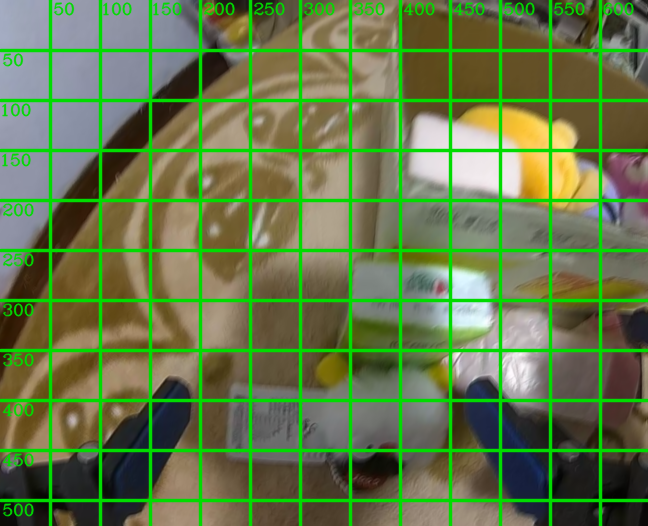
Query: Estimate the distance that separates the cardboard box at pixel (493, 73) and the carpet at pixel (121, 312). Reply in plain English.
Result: A string stretched from the cardboard box at pixel (493, 73) to the carpet at pixel (121, 312) would measure 30.5 cm.
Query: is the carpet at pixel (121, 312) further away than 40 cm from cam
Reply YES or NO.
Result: NO
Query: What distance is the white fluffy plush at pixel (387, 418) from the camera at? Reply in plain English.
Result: The estimated depth of the white fluffy plush at pixel (387, 418) from the camera is 12.2 cm.
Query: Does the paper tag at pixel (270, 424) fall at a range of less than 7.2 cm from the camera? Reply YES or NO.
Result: NO
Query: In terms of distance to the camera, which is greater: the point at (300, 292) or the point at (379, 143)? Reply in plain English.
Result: Of the point at (300, 292) and the point at (379, 143), the more remote from the camera is the point at (379, 143).
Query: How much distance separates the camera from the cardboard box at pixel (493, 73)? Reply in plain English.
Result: From where the picture was taken, the cardboard box at pixel (493, 73) is about 17.0 cm away.
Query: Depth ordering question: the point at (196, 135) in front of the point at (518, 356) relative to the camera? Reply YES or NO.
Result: NO
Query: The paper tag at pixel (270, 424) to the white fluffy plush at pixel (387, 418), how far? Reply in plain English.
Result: The actual distance between the paper tag at pixel (270, 424) and the white fluffy plush at pixel (387, 418) is close to 6.4 cm.
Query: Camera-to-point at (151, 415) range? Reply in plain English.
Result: The z-distance from the camera to the point at (151, 415) is 7.6 cm.
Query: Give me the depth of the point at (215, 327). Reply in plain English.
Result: The estimated depth of the point at (215, 327) from the camera is 19.1 cm.
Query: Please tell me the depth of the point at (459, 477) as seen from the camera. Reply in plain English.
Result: The depth of the point at (459, 477) is 13.9 cm.
